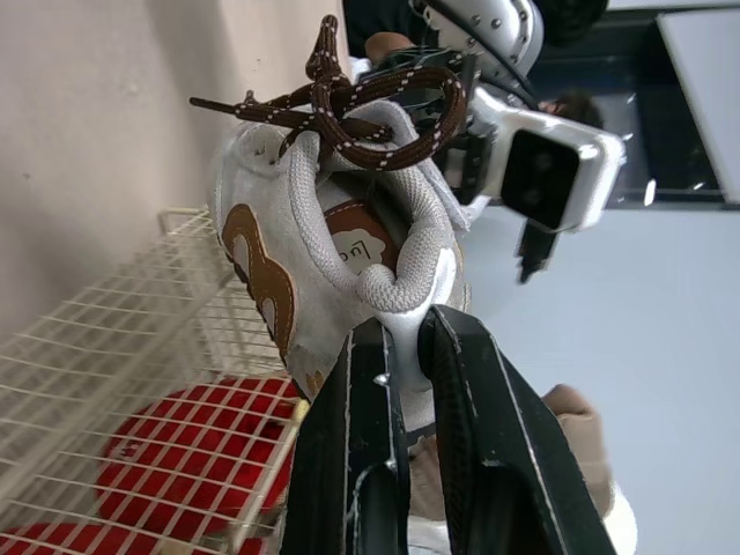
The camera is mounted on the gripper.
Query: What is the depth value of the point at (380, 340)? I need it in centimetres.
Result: 8.3 cm
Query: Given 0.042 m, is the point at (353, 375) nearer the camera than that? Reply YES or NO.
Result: NO
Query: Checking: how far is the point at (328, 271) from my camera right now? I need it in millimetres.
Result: 108 mm
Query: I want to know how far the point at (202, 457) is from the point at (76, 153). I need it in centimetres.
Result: 17.7 cm
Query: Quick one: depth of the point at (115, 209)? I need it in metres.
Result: 0.271 m
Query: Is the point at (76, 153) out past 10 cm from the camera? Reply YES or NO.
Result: YES
